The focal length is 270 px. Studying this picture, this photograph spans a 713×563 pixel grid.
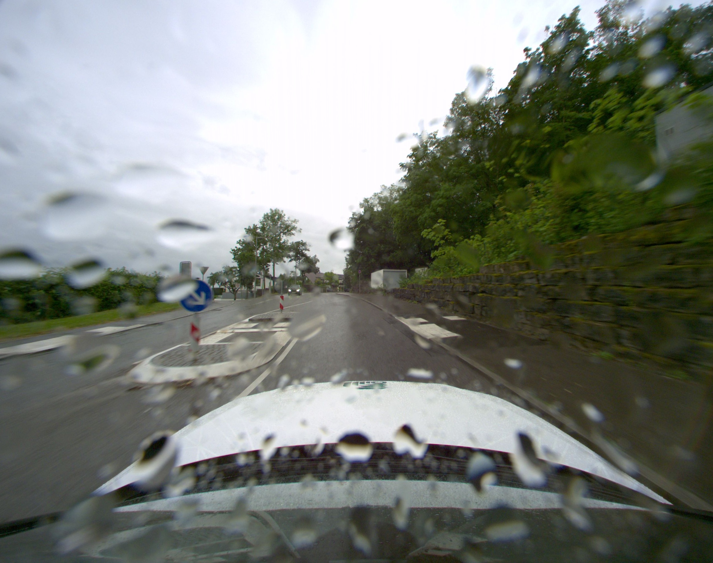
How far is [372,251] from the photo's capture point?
1419 inches

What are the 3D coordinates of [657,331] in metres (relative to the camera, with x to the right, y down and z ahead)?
(4.55, 0.78, 4.10)

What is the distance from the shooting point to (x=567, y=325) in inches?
229

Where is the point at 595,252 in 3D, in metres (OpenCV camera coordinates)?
(4.90, -0.56, 5.58)

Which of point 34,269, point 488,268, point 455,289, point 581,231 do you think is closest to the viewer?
point 581,231

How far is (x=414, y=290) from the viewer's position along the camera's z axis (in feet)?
56.9

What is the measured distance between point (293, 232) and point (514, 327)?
45509 millimetres

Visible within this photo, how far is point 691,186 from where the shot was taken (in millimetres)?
3986

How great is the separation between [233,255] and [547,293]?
23.6 ft

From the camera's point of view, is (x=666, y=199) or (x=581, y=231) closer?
(x=666, y=199)

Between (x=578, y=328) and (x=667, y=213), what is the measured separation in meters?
2.45

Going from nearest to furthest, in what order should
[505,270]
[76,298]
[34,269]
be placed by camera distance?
[505,270] < [34,269] < [76,298]

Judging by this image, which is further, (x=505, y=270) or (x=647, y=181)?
(x=505, y=270)

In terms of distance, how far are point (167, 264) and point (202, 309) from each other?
1007 mm

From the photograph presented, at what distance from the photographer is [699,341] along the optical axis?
11.9 ft

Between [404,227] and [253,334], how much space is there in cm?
2094

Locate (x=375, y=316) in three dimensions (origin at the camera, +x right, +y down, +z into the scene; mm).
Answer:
(566, 1473, 10871)

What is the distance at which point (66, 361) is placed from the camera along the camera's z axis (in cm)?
550

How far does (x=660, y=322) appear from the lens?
4.12 metres

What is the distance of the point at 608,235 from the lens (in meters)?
5.45

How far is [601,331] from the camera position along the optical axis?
16.6 ft

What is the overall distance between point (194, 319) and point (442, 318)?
7440mm
